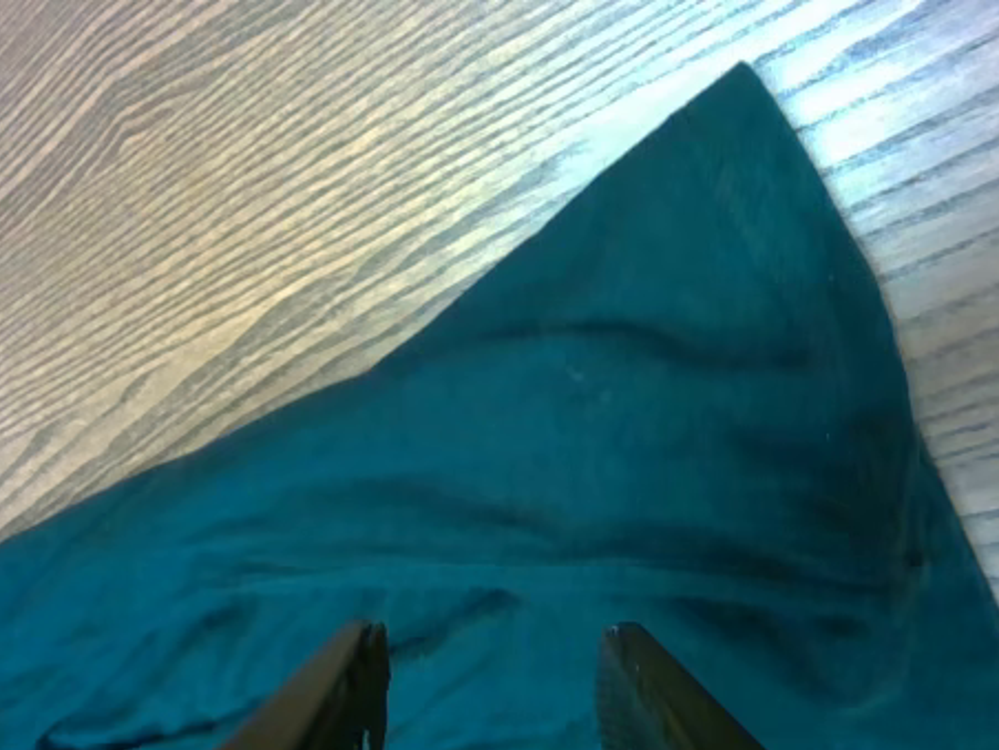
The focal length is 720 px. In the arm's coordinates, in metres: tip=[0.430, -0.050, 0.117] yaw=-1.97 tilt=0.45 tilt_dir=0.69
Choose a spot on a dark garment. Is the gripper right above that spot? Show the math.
Dark garment: pixel (624, 452)
Where the gripper would land: (659, 432)
Error right in the picture ≈ -0.010 m
Error up in the picture ≈ -0.007 m
Picture right, in the arm's axes = (cos(yaw), sin(yaw)) = (cos(-1.97), sin(-1.97)) = (-0.389, -0.921)
Picture up, in the arm's axes = (-sin(yaw), cos(yaw)) = (0.921, -0.389)
Move = error right × picture right + error up × picture up = -0.010 × (-0.389, -0.921) + (-0.007) × (0.921, -0.389) = (-0.003, 0.012) m
Goal = tip + move = (0.430, -0.050) + (-0.003, 0.012) = (0.427, -0.038) m
Length of the move = √((-0.003)² + 0.012²) = 0.012 m
Lined up (within 0.02 m)? 0.012 < 0.02, so yes
